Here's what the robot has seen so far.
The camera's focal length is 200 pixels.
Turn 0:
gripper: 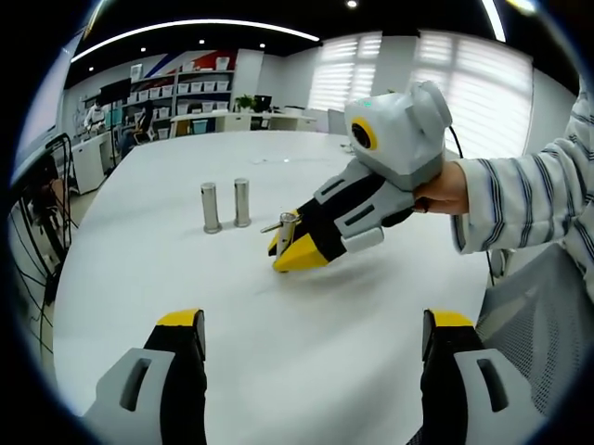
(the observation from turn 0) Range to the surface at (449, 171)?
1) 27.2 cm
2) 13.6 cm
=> 2
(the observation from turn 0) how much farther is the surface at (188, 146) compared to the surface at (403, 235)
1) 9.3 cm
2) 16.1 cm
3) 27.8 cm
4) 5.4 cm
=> 3
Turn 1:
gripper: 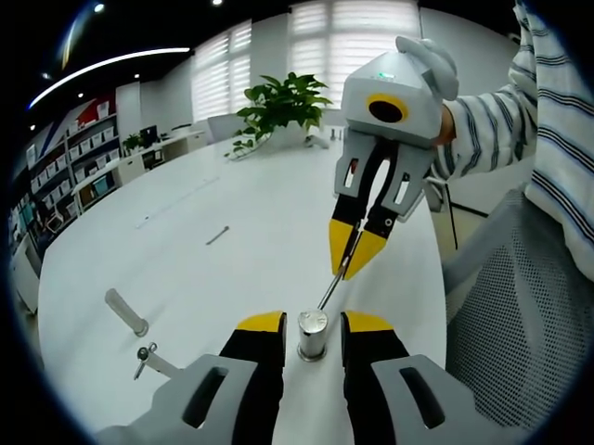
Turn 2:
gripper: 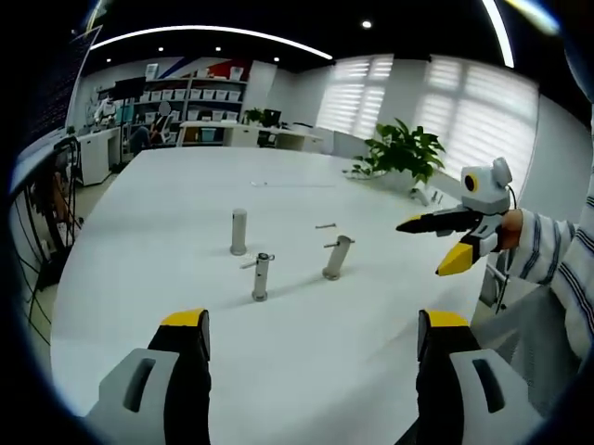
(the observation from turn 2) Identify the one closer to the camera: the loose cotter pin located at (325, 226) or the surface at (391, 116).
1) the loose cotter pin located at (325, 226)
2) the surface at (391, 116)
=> 1
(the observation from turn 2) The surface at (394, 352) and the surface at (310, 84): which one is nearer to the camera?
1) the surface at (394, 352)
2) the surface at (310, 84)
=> 1
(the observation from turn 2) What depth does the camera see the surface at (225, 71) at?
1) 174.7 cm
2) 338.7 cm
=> 2
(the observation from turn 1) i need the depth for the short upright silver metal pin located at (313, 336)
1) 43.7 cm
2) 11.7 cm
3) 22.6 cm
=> 2
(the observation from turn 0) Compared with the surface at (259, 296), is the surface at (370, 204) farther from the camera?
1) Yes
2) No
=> 2
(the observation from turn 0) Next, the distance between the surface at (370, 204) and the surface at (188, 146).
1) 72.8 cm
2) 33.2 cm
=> 1
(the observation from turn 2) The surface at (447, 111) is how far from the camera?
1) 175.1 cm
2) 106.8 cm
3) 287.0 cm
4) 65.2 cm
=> 1
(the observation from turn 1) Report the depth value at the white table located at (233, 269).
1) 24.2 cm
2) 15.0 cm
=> 1
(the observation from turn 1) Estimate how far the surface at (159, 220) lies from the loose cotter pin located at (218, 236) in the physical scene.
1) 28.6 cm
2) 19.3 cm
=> 2
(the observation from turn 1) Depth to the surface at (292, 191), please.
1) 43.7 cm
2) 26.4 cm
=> 1
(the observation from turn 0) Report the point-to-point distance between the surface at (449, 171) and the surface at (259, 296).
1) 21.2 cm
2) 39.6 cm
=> 1
